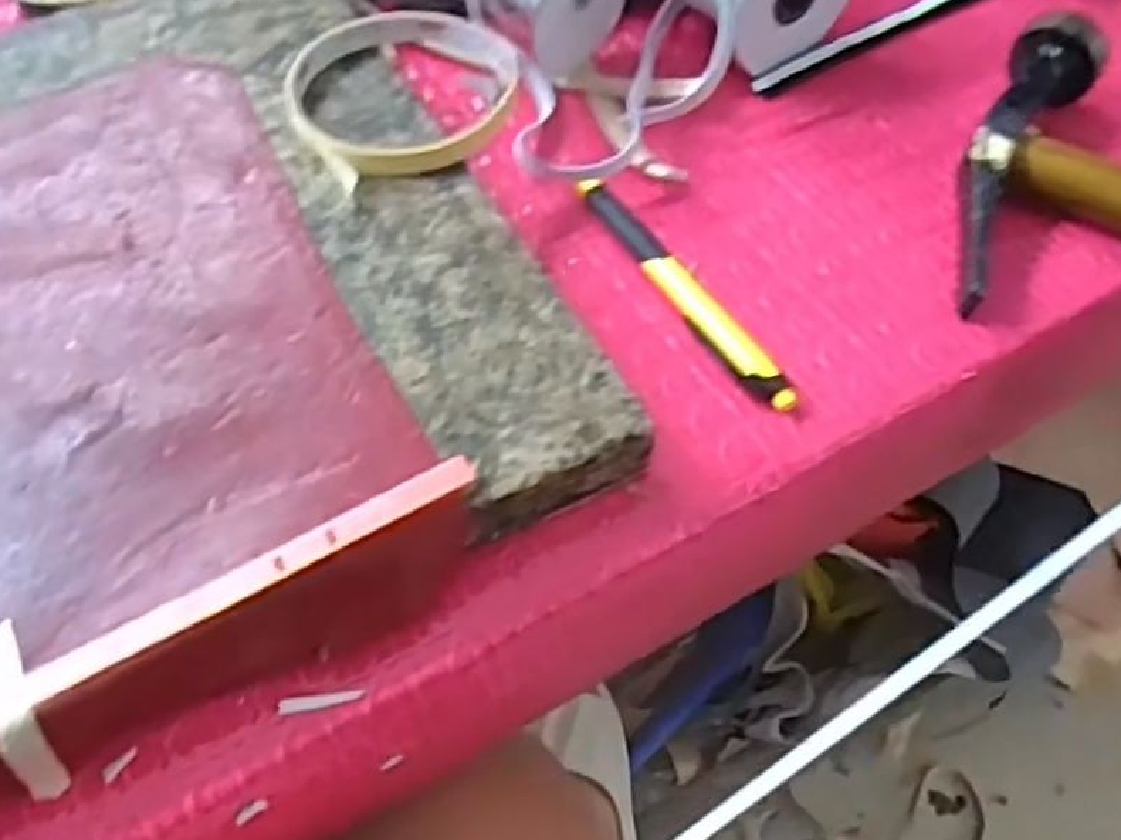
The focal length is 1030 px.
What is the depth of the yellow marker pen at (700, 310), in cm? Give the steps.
Edges: (579, 183), (793, 410)
Actual size across the view: about 11.0 cm
Size in the image = sqrt((793 - 579)^2 + (410 - 183)^2) = 312 px
Depth = focal length * actual size / size in the image = 1030 * 11.0 / 312 = 36.3 cm
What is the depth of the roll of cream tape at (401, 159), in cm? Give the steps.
Edges: (282, 91), (518, 91)
Actual size across the view: about 8.8 cm
Size in the image = 518 - 282 = 236 px
Depth = focal length * actual size / size in the image = 1030 * 8.8 / 236 = 38.4 cm
